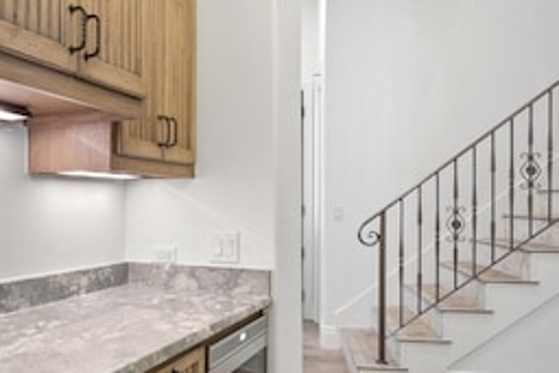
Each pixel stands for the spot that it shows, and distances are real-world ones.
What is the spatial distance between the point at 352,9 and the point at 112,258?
13.1 feet

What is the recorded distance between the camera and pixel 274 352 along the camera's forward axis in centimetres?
259

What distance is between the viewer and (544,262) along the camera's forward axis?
4662 millimetres

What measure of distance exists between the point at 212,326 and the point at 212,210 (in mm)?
831

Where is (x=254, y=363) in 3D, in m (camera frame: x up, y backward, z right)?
(-0.67, -2.37, -0.11)

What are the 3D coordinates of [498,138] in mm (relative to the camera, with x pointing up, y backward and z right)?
(387, -5756, 1764)

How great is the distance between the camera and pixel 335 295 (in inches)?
229

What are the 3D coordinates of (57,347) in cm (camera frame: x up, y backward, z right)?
(-40, -146, -55)

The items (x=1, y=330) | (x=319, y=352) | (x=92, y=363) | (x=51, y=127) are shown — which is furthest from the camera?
(x=319, y=352)

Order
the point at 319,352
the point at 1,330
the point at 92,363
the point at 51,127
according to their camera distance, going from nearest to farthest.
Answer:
the point at 92,363 → the point at 1,330 → the point at 51,127 → the point at 319,352

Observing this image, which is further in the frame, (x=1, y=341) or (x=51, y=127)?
(x=51, y=127)

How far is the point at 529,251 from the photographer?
4714mm

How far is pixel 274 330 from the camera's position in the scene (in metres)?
2.60

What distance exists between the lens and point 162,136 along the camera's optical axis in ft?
7.59

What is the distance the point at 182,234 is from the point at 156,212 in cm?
15

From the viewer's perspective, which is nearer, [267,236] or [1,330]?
[1,330]

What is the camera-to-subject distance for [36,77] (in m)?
1.42

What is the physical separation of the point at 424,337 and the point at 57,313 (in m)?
3.24

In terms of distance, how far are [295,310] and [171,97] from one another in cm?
112

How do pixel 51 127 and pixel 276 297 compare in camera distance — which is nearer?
pixel 51 127

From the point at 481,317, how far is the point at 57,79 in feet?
12.6

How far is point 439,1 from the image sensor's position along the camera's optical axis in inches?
228

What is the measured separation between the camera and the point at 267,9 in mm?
2623
